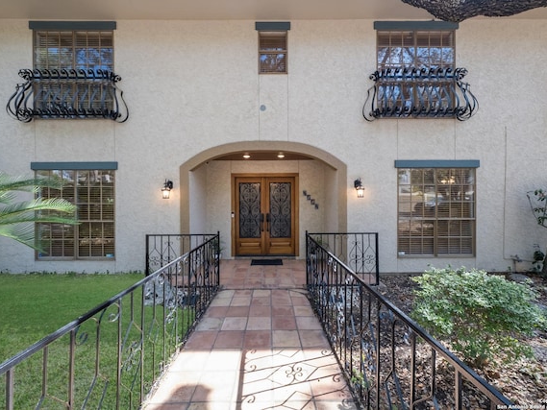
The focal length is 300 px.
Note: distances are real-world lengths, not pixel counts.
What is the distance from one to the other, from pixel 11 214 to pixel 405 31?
28.2ft

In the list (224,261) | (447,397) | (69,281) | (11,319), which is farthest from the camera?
(224,261)

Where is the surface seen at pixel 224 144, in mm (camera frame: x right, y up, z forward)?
(-1153, 1422, 6995)

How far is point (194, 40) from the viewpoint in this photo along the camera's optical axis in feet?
22.8

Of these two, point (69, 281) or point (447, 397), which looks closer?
point (447, 397)

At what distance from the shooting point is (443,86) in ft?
22.7

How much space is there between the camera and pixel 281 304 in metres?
4.92

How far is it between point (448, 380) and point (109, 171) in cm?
739

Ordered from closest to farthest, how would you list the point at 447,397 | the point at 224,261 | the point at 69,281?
1. the point at 447,397
2. the point at 69,281
3. the point at 224,261

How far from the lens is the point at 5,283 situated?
606 cm

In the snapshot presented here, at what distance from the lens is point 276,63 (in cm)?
708

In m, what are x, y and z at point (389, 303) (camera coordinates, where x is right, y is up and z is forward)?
(0.79, -0.67, 2.02)

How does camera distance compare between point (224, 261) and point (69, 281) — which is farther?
point (224, 261)

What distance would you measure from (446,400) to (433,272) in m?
1.39

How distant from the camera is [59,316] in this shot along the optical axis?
14.3ft

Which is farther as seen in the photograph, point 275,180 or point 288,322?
point 275,180

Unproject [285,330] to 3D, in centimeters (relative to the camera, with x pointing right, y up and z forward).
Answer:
(17, -168, 396)

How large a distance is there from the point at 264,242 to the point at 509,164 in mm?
6373

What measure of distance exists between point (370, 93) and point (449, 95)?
5.94 feet

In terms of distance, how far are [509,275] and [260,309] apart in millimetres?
6061

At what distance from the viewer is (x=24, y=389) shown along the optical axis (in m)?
2.73

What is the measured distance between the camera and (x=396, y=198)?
705cm

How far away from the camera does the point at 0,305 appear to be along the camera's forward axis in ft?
15.6
